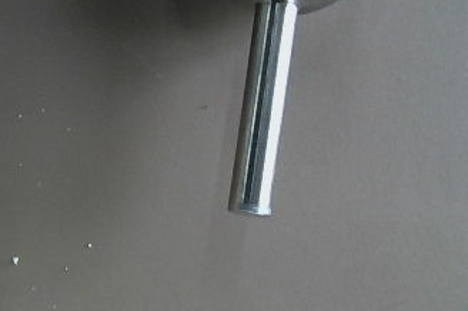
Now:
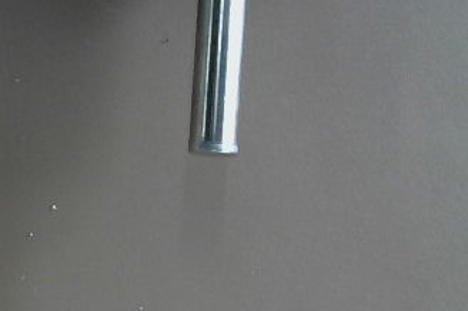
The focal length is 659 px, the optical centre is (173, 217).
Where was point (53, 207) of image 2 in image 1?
[89, 245]
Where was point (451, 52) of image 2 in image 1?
[447, 141]
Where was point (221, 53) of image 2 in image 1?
[263, 128]
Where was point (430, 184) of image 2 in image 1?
[421, 253]
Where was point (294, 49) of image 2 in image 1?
[314, 125]
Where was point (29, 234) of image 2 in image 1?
[64, 268]
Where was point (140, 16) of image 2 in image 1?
[184, 83]
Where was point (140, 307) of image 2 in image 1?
out of view
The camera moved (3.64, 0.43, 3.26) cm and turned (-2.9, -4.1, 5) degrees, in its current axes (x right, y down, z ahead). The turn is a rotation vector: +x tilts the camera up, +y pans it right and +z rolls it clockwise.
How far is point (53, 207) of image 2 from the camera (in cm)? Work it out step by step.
In image 1: (89, 245)
Lens distortion: small
With the camera's turn undone = (89, 245) rotated by (2.9, 4.1, -5) degrees = (138, 217)
Parallax in x = 138 - 53 = 85 px
Pixels from centre = 138 - 173 = -35 px
Depth = (focal length * move right - pixels from centre * move ahead) / parallax = (659 * 3.64 - (-35) * 3.26) / 85 = (2398.76 - (-114.1)) / 85 = 2512.86 / 85 = 29.6 cm
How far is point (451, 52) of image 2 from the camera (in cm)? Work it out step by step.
In image 1: (447, 141)
Lens distortion: small
With the camera's turn undone = (447, 141) rotated by (2.9, 4.1, -5) degrees = (497, 77)
Parallax in x = 497 - 451 = 46 px
Pixels from centre = 497 - 173 = 324 px
Depth = (focal length * move right - pixels from centre * move ahead) / parallax = (659 * 3.64 - 324 * 3.26) / 46 = (2398.76 - 1056.24) / 46 = 1342.52 / 46 = 29.2 cm
